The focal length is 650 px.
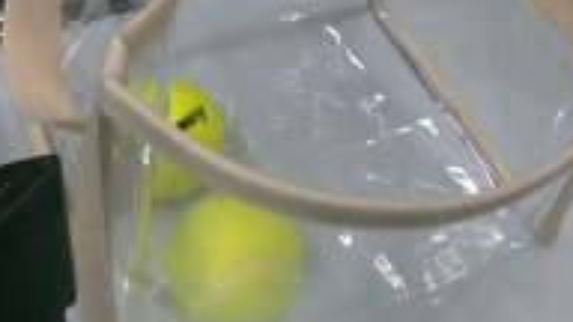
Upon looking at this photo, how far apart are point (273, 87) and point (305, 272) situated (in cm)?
12.8

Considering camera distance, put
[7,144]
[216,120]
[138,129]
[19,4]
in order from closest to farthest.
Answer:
[138,129], [19,4], [216,120], [7,144]

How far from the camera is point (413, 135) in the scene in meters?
0.399

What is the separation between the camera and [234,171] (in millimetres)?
142

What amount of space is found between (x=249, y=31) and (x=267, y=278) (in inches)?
7.14

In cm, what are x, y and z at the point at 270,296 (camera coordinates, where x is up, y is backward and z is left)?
(-7.1, -34.4, 0.8)

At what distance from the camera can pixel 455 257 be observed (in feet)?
1.170

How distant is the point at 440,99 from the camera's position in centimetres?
41.1

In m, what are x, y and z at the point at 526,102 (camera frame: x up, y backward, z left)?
(0.038, -0.411, -0.157)

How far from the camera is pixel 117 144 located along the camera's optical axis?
0.185 meters

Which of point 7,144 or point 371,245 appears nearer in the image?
point 371,245

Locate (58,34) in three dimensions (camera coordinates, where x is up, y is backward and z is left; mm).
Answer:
(52, -268, 92)

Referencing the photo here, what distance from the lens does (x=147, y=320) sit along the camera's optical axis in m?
0.343

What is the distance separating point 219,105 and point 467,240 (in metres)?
0.172

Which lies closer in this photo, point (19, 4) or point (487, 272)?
point (19, 4)

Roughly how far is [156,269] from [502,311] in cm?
18.6

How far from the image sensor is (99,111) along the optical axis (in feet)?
0.552

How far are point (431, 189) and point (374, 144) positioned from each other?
45 mm

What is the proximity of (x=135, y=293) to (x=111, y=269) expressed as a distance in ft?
0.472

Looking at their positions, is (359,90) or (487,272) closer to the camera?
(487,272)

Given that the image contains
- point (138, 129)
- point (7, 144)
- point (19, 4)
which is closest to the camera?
point (138, 129)

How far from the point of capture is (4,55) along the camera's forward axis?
0.805ft

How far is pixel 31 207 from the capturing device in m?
0.080
